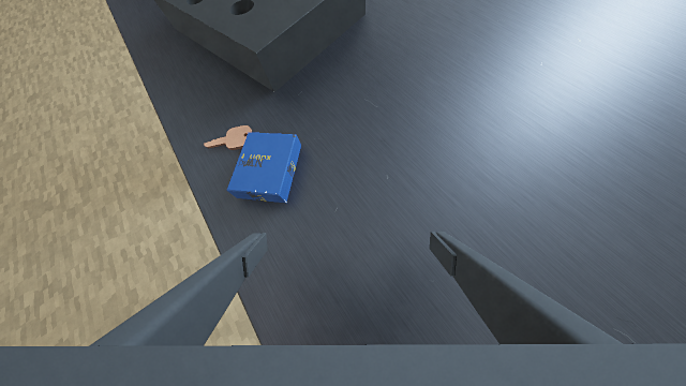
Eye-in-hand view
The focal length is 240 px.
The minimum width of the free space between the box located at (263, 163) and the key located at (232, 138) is 5 millimetres.
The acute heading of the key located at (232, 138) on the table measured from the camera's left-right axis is 10°.
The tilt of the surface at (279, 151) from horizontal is 0°.
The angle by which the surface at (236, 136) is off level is 0°.
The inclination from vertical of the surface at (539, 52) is 90°.
